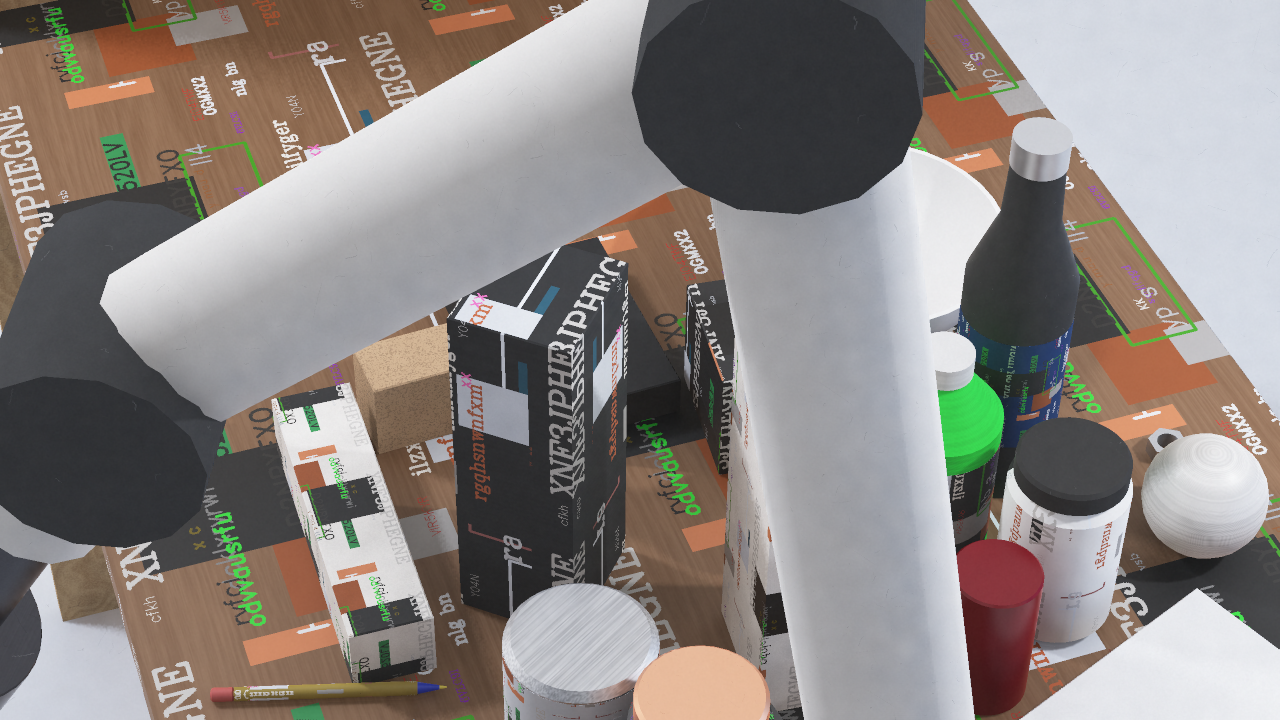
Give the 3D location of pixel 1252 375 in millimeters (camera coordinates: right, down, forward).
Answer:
(551, 14, 2428)

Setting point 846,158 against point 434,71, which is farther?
point 434,71

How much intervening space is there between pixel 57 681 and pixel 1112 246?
971 mm

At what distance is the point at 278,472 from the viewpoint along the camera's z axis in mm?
1491

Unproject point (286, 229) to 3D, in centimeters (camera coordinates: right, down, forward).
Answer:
(-10.8, -4.0, 82.1)

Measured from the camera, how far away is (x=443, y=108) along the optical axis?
79.4 cm

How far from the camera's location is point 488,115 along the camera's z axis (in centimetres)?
78.1

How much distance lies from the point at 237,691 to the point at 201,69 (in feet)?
1.74

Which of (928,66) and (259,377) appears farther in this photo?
(928,66)

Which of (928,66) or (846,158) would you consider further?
(928,66)

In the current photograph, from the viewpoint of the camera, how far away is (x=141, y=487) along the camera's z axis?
2.861 feet

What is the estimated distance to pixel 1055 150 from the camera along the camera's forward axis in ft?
4.39

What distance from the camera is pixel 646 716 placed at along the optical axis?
1.21 meters

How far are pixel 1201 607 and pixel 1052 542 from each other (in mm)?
96

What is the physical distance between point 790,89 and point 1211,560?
792 millimetres

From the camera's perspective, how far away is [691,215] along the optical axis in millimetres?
1653

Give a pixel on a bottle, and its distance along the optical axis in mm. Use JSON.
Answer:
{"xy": [1024, 287], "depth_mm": 1382}

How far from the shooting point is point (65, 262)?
88.5cm
